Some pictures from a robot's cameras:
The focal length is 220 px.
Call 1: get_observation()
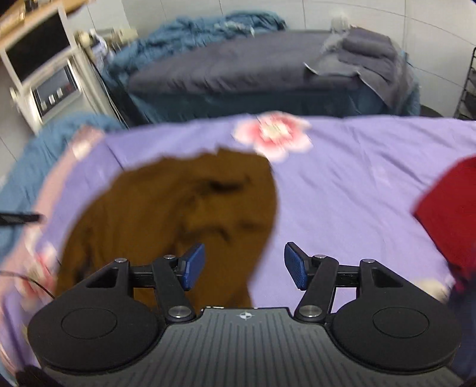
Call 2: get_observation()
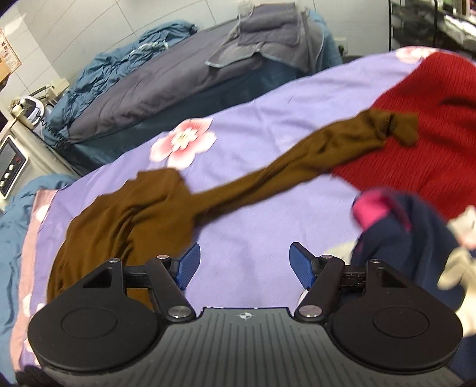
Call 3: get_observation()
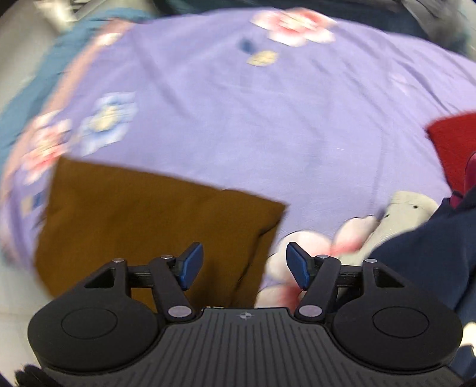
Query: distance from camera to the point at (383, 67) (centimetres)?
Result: 29.4 cm
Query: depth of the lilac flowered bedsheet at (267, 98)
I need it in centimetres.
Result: 31.7 cm
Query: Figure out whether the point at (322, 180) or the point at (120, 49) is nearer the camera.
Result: the point at (322, 180)
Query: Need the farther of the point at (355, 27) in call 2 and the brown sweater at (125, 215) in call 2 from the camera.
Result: the point at (355, 27) in call 2
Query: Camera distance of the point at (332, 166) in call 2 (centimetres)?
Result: 30.2 cm
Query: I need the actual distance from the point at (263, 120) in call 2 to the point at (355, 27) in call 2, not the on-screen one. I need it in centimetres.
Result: 108.7 cm
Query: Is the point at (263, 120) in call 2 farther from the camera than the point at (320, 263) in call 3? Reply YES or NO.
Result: YES
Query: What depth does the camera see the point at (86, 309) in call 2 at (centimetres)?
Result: 4.7 cm
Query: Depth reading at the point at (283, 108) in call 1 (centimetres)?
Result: 72.5 cm
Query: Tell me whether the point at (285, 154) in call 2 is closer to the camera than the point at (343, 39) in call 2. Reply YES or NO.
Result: YES
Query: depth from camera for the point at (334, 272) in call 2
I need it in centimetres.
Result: 7.8 cm
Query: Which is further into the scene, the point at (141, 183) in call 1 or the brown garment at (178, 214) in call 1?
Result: the point at (141, 183) in call 1
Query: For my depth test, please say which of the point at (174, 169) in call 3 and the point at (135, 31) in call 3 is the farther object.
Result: the point at (135, 31) in call 3
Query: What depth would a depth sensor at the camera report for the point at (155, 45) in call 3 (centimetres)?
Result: 44.0 cm
